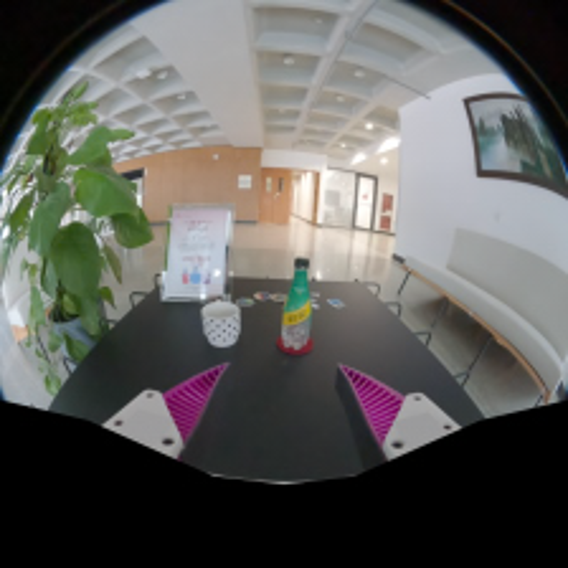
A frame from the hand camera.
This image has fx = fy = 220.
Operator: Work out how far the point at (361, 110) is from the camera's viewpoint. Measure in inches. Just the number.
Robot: 125.0
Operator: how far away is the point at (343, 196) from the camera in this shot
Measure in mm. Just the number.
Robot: 6934
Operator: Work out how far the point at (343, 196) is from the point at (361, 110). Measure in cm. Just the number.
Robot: 382.2
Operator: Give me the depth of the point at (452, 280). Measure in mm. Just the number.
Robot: 1247
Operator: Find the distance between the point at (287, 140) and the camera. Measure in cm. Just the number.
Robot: 600.7
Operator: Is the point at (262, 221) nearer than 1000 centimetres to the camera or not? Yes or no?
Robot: Yes
